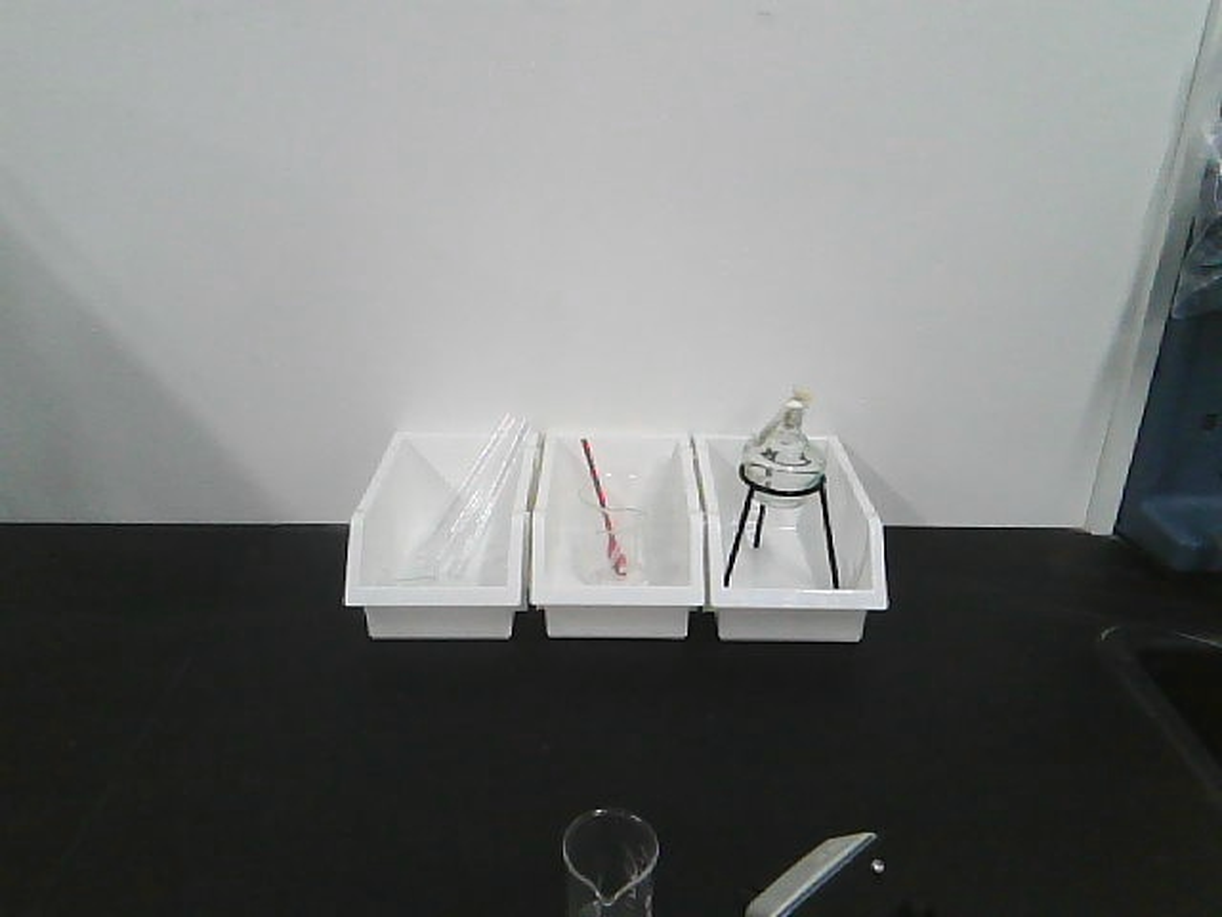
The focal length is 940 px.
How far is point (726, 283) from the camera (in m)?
0.94
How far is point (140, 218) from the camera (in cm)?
92.4
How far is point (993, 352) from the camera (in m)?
0.98
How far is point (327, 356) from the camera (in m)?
0.98
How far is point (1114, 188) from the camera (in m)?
0.90
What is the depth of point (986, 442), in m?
1.02
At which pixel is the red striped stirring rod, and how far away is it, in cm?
(619, 560), 96.0 cm
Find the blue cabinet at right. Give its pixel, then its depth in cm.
(1171, 503), 99.2 cm
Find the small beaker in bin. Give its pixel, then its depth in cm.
(627, 522), 100.1 cm
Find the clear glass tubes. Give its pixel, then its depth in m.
(480, 503), 0.998 m
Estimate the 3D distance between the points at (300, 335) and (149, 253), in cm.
16.3
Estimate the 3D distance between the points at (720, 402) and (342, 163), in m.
0.44
